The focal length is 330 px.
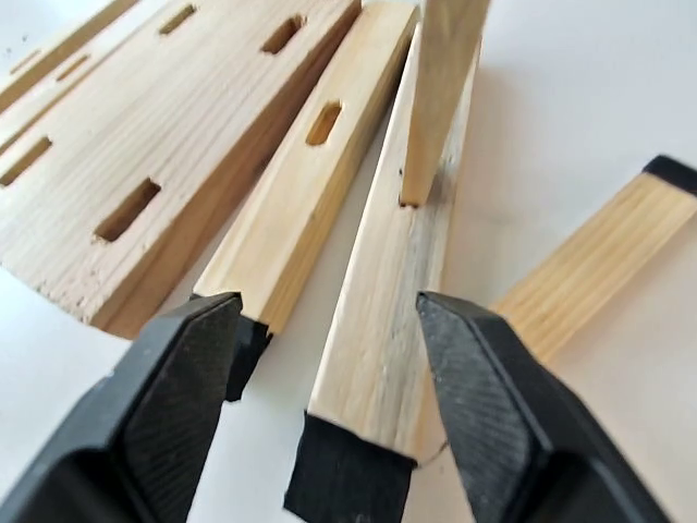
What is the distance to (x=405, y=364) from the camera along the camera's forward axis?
103 mm

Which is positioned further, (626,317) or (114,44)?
(114,44)

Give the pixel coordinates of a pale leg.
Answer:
(381, 306)

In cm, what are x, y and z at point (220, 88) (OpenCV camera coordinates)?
(-6.3, -9.8, 17.0)

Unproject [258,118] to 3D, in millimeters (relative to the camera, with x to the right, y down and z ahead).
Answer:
(-40, -78, 159)

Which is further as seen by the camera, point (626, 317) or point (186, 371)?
point (626, 317)

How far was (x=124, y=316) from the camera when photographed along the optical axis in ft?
0.441

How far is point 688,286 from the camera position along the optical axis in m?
0.116

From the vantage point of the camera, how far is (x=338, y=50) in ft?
0.581

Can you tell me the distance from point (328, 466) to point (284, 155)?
12.7cm

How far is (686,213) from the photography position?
121 mm

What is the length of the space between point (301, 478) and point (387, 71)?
0.605 feet

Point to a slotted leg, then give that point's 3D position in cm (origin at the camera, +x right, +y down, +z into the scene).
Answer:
(300, 208), at (-1.8, -3.0, 13.8)

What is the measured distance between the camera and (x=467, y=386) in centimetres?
6.8

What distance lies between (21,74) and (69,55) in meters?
0.033

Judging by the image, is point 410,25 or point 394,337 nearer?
point 394,337

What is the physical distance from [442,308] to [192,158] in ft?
0.438

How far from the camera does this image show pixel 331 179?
143mm

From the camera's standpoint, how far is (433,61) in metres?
0.080
